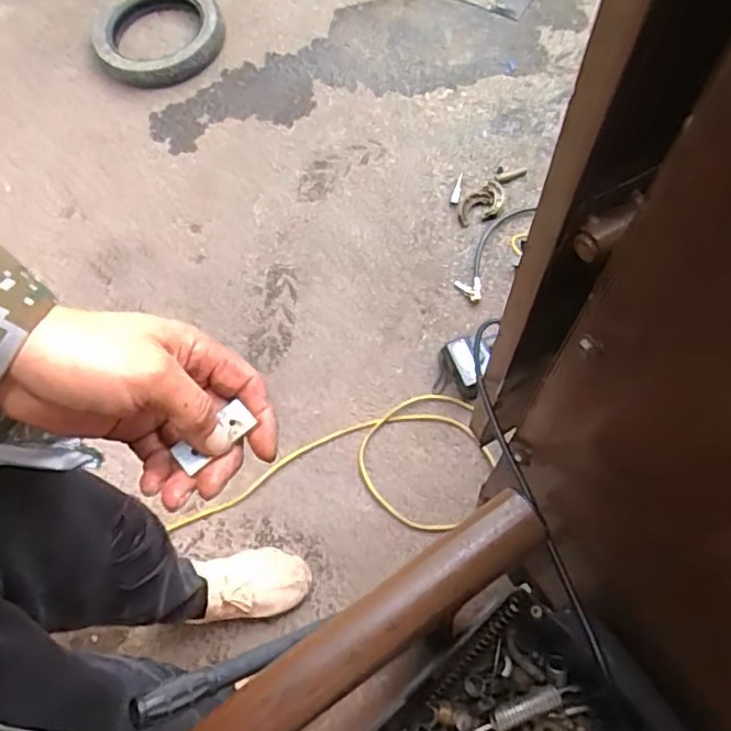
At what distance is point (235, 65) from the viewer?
1648mm

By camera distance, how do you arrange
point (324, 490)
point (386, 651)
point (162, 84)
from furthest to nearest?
point (162, 84)
point (324, 490)
point (386, 651)

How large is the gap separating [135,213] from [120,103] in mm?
341

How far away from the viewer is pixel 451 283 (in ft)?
4.506

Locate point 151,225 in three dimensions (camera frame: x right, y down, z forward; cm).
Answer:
(-51.4, -33.7, 150.0)

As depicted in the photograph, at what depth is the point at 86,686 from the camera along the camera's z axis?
0.583 metres

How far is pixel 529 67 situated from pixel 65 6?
1.268 meters

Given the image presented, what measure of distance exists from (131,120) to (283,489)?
1.038 metres

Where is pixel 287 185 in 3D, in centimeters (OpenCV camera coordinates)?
(-18.9, -44.0, 149.9)

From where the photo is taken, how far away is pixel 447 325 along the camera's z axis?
1.332 metres

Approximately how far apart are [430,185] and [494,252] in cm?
23.1

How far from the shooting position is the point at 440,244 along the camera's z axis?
140.7 cm

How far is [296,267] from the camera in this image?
1.417 m

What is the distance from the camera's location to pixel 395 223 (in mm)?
1440

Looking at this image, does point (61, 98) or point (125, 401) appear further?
point (61, 98)

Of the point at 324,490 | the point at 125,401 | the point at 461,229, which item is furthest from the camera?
the point at 461,229

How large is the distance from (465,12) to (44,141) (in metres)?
1.153

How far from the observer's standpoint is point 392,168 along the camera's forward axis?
4.848ft

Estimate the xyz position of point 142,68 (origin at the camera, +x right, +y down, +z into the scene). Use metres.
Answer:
(-0.553, -0.738, 1.526)

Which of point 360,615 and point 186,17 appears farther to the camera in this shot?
point 186,17

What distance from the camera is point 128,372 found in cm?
31.7

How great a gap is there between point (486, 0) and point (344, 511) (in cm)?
135.6

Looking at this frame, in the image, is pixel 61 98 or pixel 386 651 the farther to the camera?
pixel 61 98
